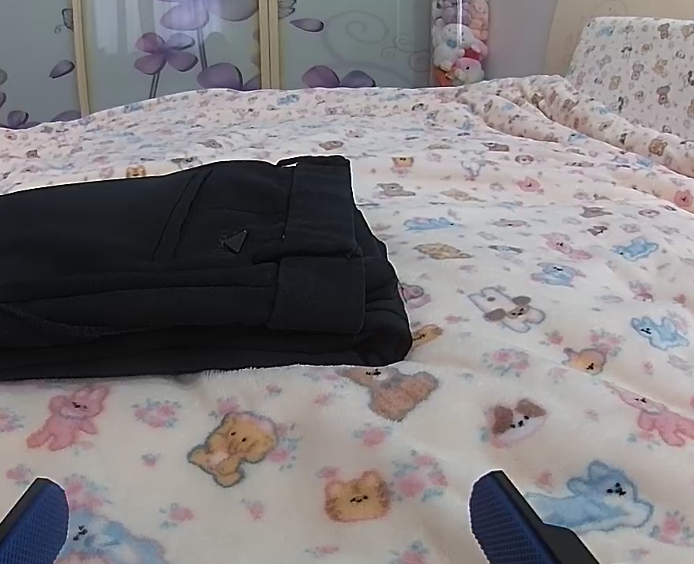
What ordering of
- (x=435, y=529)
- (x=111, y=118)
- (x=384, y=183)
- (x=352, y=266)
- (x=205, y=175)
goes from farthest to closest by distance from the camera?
(x=111, y=118), (x=384, y=183), (x=205, y=175), (x=352, y=266), (x=435, y=529)

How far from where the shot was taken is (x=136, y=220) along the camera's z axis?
29.5cm

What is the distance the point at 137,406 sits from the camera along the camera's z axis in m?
0.196

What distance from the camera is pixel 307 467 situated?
0.167 metres

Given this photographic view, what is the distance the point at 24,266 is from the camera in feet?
0.830

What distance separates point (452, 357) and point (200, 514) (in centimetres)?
13.8

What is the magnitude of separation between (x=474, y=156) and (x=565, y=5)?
3.606ft

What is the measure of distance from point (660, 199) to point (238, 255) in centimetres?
51.4

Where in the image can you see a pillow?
(690, 63)

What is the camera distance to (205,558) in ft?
0.404

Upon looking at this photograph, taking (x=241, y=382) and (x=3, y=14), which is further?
(x=3, y=14)

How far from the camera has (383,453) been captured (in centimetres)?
17.1

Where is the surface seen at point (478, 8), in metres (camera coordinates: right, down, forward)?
(0.606, -1.186, 1.822)

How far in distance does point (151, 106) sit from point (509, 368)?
1177mm

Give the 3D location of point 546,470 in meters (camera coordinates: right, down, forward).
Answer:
(0.076, 0.066, 0.160)

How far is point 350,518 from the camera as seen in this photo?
145mm

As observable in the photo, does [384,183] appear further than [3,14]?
No

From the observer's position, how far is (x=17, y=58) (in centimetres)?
173.2
